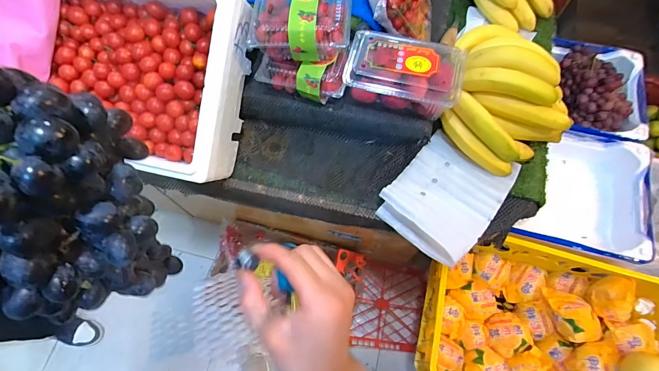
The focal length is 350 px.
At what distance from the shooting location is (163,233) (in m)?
1.457

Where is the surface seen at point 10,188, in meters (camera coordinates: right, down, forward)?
(-0.151, 0.002, 0.168)

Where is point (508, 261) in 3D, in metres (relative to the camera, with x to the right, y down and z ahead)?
(0.501, 0.213, 0.990)

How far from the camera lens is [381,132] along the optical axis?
625 mm

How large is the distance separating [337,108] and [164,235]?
1.148 m

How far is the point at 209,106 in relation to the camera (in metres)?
0.536

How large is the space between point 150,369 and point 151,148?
3.716ft

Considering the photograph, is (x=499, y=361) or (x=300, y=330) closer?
(x=300, y=330)

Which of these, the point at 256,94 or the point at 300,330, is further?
the point at 256,94

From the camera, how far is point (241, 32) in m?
0.560

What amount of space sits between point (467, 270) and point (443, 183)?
0.487 meters

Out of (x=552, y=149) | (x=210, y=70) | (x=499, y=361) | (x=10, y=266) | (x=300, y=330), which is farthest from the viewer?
(x=552, y=149)

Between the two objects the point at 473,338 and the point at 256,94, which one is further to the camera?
the point at 473,338

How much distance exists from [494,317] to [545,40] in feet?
2.242

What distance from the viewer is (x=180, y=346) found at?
1.354 metres

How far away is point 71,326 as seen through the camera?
1.268 meters

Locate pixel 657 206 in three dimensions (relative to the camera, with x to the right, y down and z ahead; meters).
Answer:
(1.167, 0.075, 1.260)

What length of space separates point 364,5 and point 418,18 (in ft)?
0.322

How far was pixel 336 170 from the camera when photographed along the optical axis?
0.641 meters

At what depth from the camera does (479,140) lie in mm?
562

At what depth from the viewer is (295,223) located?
4.187 ft

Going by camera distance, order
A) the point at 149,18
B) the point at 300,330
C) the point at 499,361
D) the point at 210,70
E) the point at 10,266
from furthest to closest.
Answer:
the point at 499,361, the point at 149,18, the point at 210,70, the point at 300,330, the point at 10,266

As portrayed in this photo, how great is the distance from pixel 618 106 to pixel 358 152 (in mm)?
991
